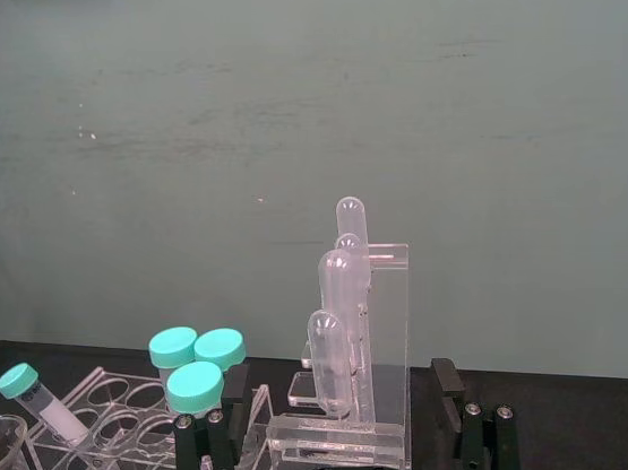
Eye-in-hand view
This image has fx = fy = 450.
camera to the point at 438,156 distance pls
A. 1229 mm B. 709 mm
B
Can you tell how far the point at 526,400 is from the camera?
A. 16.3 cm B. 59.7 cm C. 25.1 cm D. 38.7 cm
D
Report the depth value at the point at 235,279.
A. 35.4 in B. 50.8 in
A
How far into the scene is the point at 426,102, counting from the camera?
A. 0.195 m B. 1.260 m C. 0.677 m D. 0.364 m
C
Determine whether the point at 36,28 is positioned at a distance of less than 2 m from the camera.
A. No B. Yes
B
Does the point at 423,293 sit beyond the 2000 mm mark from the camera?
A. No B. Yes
A
